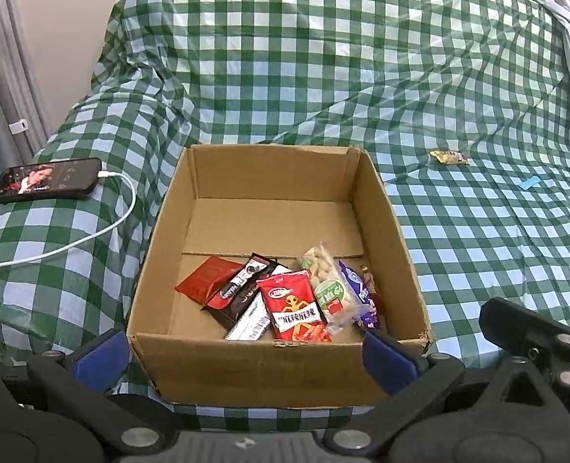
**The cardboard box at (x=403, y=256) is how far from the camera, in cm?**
Close to 38.1cm.

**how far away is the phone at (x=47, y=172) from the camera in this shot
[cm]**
Roughly 39.8cm from the viewpoint.

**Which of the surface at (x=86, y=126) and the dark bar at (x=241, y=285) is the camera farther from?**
The surface at (x=86, y=126), it's more distant.

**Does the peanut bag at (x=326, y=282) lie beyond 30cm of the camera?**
yes

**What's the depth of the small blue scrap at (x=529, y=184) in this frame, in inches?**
Somewhere near 28.4in.

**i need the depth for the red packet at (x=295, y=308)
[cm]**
Looks like 41.7cm.

